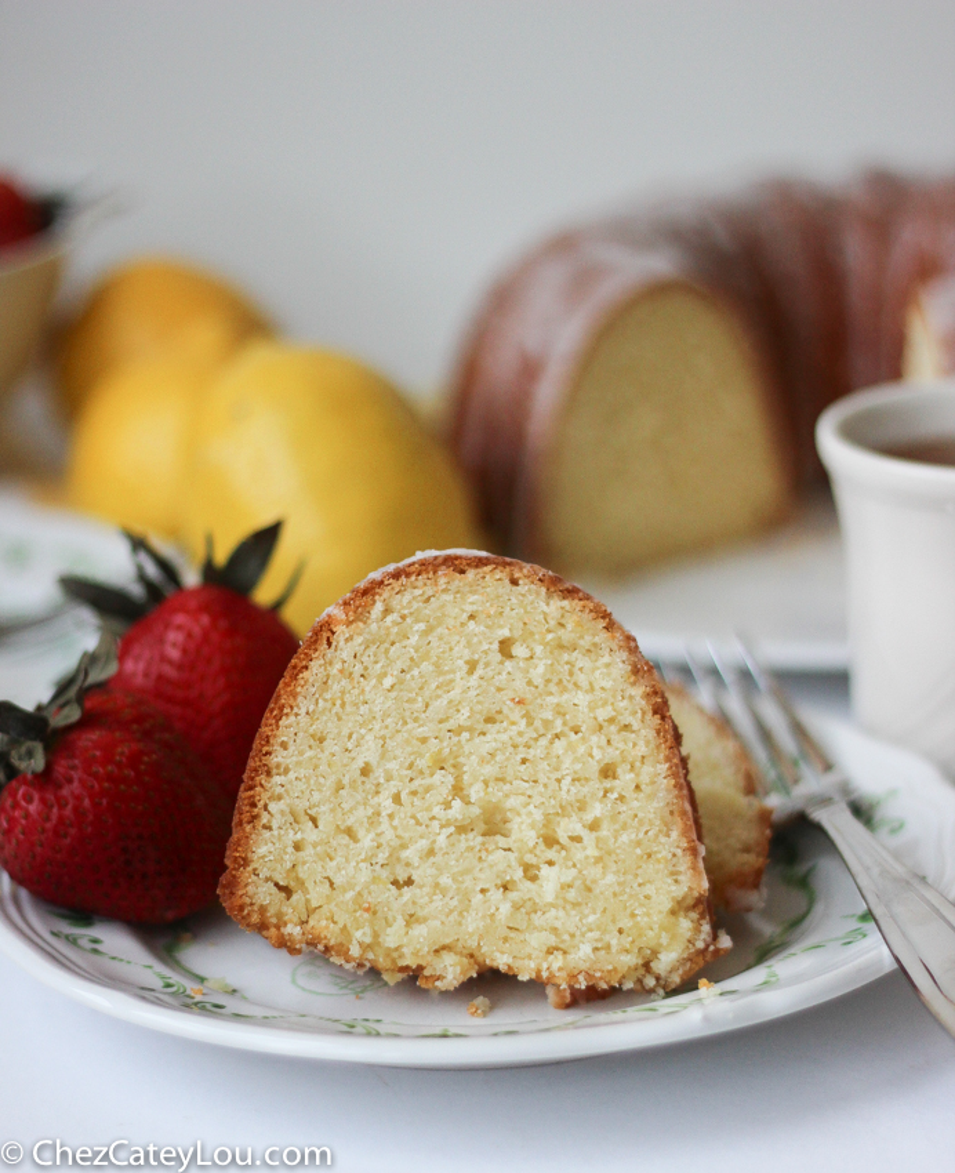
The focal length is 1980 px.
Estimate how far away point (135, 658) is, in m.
0.38
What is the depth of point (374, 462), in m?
0.50
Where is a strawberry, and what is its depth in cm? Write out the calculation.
Pixel: (202, 647)
Edges: (135, 537), (238, 791)
Apparent size = √((238 - 135)² + (791 - 537)²) = 274 px
Actual size ≈ 5.2 cm
Distance from the camera = focal length × actual size / apparent size = 1980 × 5.2 / 274 = 37.6 cm
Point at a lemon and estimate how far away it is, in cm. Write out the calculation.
Pixel: (319, 472)
Edges: (200, 409), (479, 544)
Apparent size = √((479 - 200)² + (544 - 409)²) = 310 px
Actual size ≈ 7.8 cm
Distance from the camera = focal length × actual size / apparent size = 1980 × 7.8 / 310 = 49.8 cm
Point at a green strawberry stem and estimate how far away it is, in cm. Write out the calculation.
Pixel: (170, 577)
Edges: (68, 596), (302, 563)
Apparent size = √((302 - 68)² + (596 - 563)²) = 236 px
Actual size ≈ 4.7 cm
Distance from the camera = focal length × actual size / apparent size = 1980 × 4.7 / 236 = 39.4 cm
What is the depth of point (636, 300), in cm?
55.7
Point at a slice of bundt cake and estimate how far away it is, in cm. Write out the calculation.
Pixel: (472, 792)
Edges: (273, 705), (704, 888)
Apparent size = √((704 - 273)² + (888 - 705)²) = 468 px
Actual size ≈ 7.9 cm
Distance from the camera = focal length × actual size / apparent size = 1980 × 7.9 / 468 = 33.4 cm
